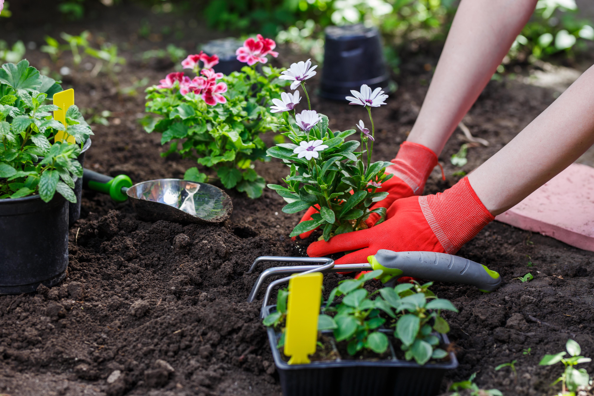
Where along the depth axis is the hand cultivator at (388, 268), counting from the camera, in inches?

22.7 in

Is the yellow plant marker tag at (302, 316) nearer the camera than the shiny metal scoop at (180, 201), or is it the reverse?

the yellow plant marker tag

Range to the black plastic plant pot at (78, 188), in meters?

0.679 m

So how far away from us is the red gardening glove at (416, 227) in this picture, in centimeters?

63.8 cm

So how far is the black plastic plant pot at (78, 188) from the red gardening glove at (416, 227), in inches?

14.2 in

